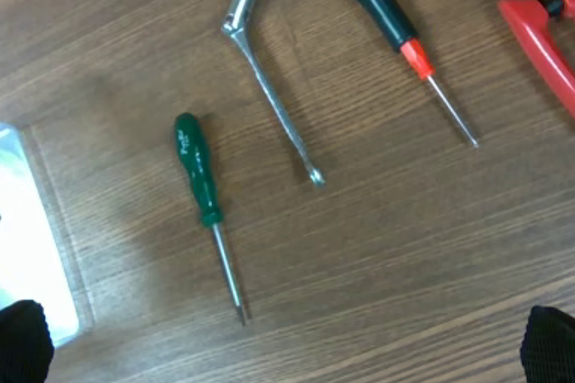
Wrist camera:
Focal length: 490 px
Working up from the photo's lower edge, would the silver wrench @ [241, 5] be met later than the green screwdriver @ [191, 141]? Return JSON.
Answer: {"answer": "yes"}
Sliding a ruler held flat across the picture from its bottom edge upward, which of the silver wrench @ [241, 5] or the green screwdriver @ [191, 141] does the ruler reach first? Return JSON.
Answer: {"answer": "the green screwdriver"}
